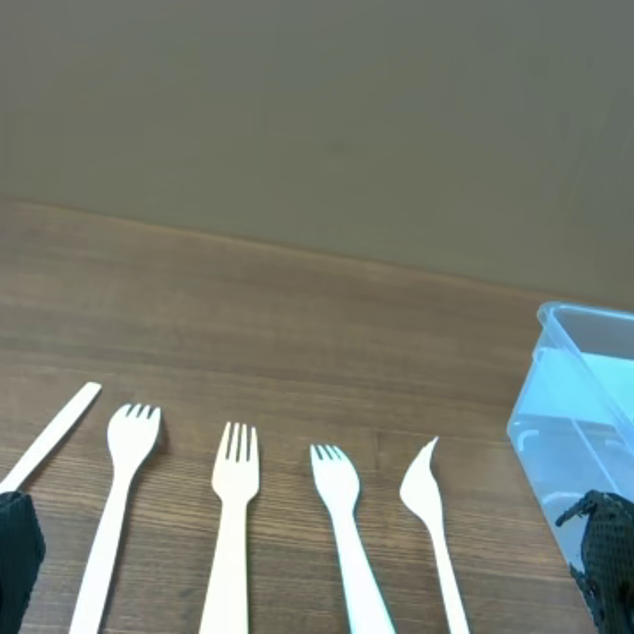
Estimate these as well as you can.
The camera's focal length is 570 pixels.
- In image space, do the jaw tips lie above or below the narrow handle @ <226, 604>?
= above
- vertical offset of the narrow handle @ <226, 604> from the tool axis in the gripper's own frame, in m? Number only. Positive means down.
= 0.158
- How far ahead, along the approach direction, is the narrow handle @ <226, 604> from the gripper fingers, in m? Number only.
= 0.104
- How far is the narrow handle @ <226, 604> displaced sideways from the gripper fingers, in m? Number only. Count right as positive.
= -0.039
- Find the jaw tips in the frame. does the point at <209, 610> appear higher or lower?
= lower
